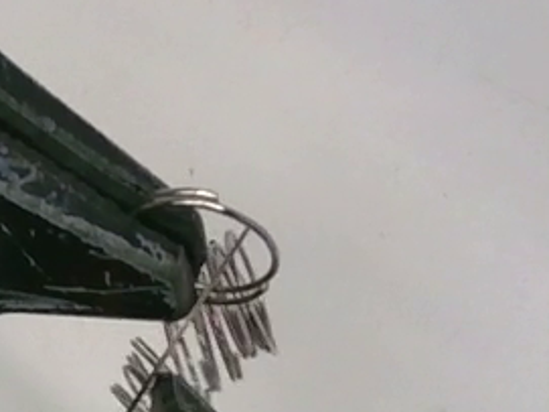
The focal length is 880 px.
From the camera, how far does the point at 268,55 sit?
66.5 cm

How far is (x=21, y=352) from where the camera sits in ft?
1.80

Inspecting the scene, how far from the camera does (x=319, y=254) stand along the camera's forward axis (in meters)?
0.58

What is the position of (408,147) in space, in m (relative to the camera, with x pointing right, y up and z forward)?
(0.084, 0.037, 0.619)

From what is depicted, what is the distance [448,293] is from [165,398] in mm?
449

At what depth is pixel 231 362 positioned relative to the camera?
0.53 meters

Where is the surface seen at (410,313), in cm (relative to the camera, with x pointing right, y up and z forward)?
(7.8, -6.6, 55.5)

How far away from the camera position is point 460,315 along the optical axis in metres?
0.55

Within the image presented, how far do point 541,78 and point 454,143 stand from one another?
7.7cm

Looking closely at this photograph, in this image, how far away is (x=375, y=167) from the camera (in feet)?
2.00

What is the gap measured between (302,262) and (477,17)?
228 millimetres

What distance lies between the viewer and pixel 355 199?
599 mm

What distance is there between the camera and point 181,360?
541mm

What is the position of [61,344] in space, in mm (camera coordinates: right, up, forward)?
(-137, -89, 550)

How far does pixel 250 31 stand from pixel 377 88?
0.11 m

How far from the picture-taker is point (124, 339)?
55.0cm
